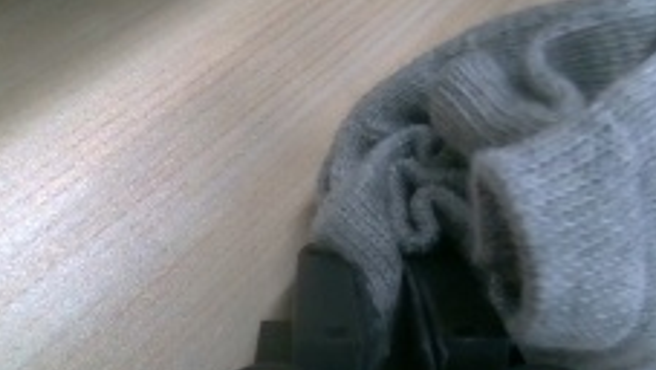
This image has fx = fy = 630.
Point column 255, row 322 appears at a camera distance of 10 cm.
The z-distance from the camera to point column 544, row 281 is 7 cm.
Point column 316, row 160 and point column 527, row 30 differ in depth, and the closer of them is point column 527, row 30.
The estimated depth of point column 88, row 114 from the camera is 11 cm.
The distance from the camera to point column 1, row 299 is 9 cm.
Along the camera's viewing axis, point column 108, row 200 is 10 cm out.
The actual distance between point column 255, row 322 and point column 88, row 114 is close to 5 cm.
